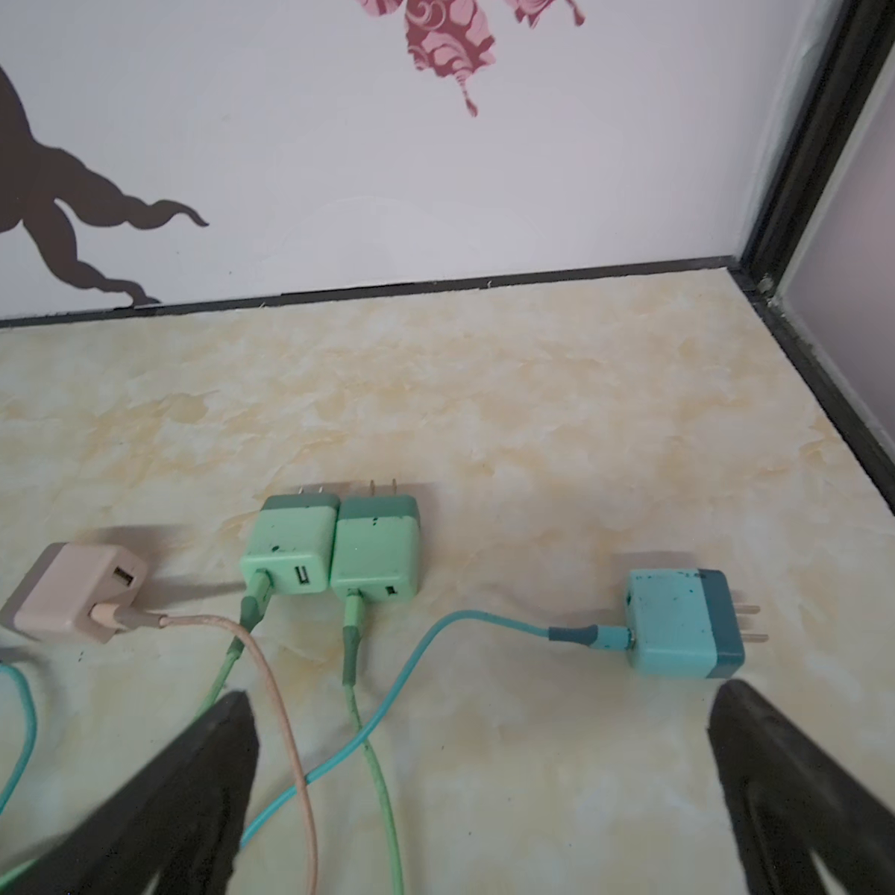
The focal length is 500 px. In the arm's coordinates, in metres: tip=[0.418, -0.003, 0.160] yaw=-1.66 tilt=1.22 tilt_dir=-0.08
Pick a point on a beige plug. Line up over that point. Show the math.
Beige plug: at (83, 576)
Where the gripper would land: (490, 824)
Gap right in the picture ≈ -0.192 m
Gap up in the picture ≈ 0.088 m
Picture right, in the arm's axes = (cos(yaw), sin(yaw)) = (cos(-1.66), sin(-1.66)) = (-0.089, -0.996)
Picture up, in the arm's axes = (-sin(yaw), cos(yaw)) = (0.996, -0.089)
Move = gap right × picture right + gap up × picture up = -0.192 × (-0.089, -0.996) + 0.088 × (0.996, -0.089) = (0.105, 0.183) m
Target = tip + move = (0.418, -0.003) + (0.105, 0.183) = (0.523, 0.180) m
Length of the move = √(0.105² + 0.183²) = 0.211 m
Lined up already (within 0.02 m)? 0.211 ≥ 0.02, so no
